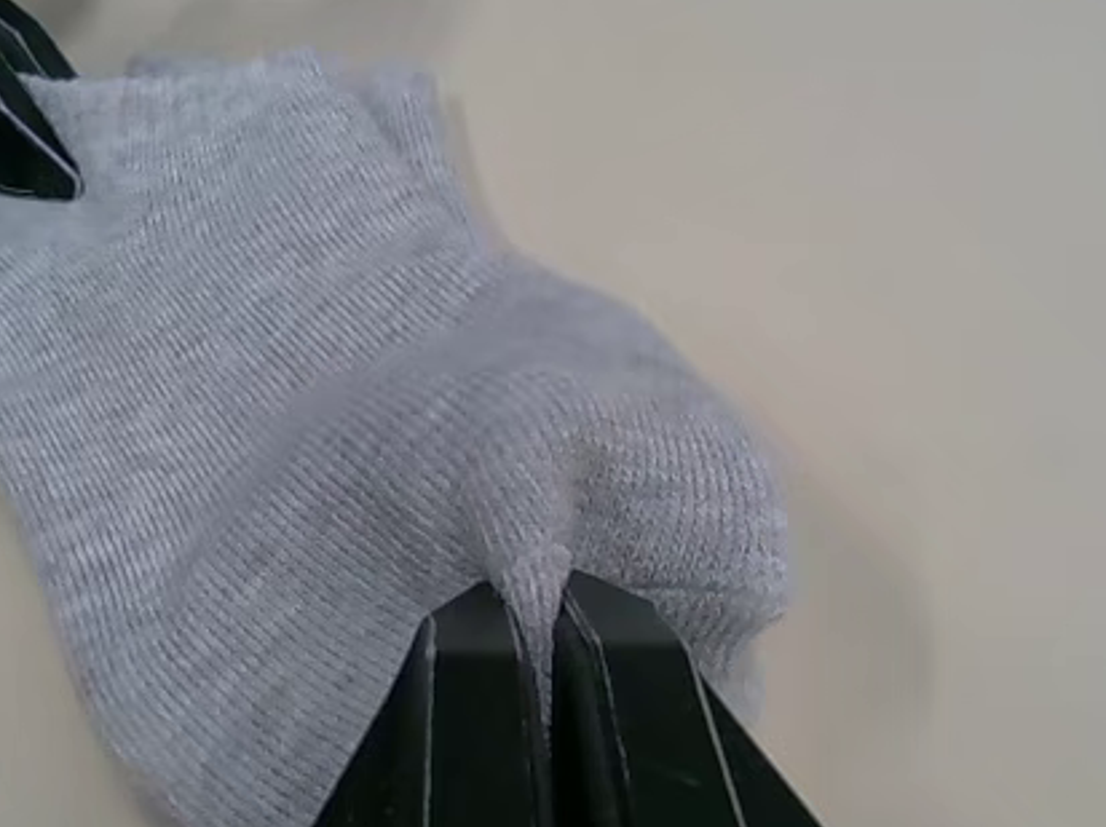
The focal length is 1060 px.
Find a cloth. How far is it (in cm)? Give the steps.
Pixel: (271, 408)
Edges: (35, 567), (566, 282)
Span in the image = √((566 - 35)² + (567 - 282)²) = 603 px
Real span ≈ 8.2 cm
Distance from the camera = focal length × real span / span in the image = 1060 × 8.2 / 603 = 14.4 cm
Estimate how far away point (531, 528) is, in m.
0.096
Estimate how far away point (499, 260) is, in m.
0.154
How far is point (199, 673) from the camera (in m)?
0.121
